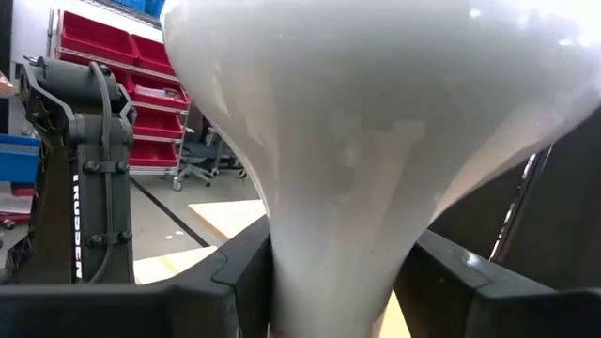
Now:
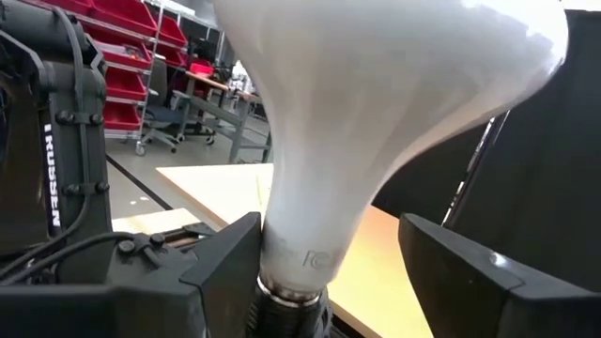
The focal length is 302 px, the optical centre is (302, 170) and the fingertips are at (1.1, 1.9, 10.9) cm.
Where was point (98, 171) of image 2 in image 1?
[122, 220]
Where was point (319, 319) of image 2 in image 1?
out of view
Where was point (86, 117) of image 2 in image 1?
[112, 166]
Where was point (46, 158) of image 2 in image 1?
[73, 207]
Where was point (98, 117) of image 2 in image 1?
[123, 165]
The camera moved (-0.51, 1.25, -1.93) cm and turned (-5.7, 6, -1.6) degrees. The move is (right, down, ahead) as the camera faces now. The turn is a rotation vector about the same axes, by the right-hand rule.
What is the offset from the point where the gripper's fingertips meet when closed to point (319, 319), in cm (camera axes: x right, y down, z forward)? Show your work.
Match in image 1: out of view, so can't triangulate
Depth by eye ≈ 11.3 cm
Right of the camera = (x - centre x) × depth / focal length = (319 - 302) × 11.3 / 302 = 0.6 cm
Down from the camera = (y - centre y) × depth / focal length = (319 - 170) × 11.3 / 302 = 5.6 cm
Offset = (right, down, depth) - fingertips = (0.6, 5.6, 11.3) - (1.1, 1.9, 10.9) = (-0.5, 3.7, 0.4) cm
Is that point where the fingertips would close? no
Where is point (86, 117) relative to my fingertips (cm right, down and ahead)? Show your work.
Match in image 1: (112, 166)
Lens distortion: small
With the camera's turn undone = (112, 166) rotated by (5.7, -6, 1.6) degrees = (63, 128)
Shift in x = 63 - 86 = -23 px
Pixels from centre = 63 - 302 = -239 px
Depth = (focal length × move right - pixels from centre × move ahead) / shift = (302 × (-0.51) - (-239) × (-1.93)) / (-23) = (-154.02 - 461.27) / (-23) = -615.29 / (-23) = 26.8 cm
Right of the camera ≈ -19.4 cm
Down from the camera ≈ -4.7 cm
Offset = (right, down, depth) - fingertips = (-19.4, -4.7, 26.8) - (1.1, 1.9, 10.9) = (-20.5, -6.6, 15.9) cm
Is that point where the fingertips would close? no
